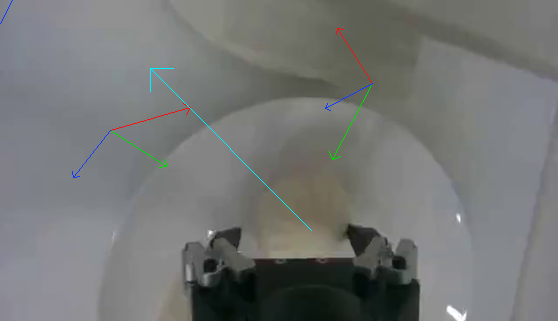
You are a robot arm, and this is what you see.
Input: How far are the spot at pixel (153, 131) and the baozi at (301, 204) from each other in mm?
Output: approx. 127 millimeters
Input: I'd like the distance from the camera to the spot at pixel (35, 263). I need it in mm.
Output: approx. 199 millimeters
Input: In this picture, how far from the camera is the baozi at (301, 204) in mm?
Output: approx. 237 millimeters
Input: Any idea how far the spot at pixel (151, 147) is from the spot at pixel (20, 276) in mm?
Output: approx. 124 millimeters
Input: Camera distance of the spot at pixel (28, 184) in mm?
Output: approx. 196 millimeters
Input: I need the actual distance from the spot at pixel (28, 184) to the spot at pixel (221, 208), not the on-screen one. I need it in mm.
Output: approx. 131 millimeters
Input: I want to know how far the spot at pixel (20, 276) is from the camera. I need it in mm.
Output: approx. 198 millimeters
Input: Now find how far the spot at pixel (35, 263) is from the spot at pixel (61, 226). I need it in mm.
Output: approx. 31 millimeters
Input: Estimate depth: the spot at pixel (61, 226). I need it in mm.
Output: approx. 202 millimeters
